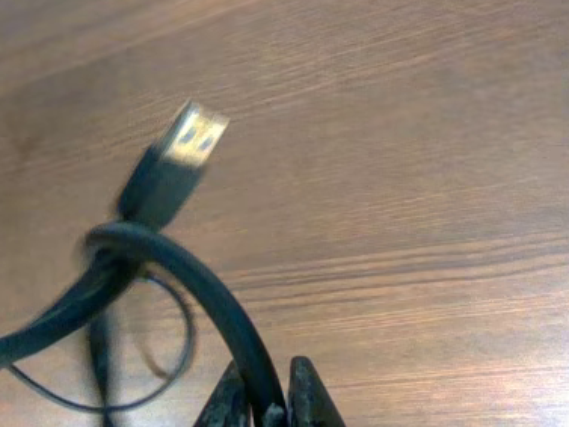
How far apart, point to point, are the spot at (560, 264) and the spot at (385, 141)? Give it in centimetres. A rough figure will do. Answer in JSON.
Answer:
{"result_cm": 16}
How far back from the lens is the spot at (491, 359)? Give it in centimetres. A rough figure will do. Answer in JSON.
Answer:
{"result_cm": 37}
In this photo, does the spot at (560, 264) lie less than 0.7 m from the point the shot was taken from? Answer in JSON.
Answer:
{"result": true}
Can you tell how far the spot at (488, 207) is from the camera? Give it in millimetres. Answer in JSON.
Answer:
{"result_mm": 379}
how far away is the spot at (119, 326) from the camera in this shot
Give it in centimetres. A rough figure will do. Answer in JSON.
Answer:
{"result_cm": 46}
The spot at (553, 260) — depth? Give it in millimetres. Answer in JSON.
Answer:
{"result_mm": 366}
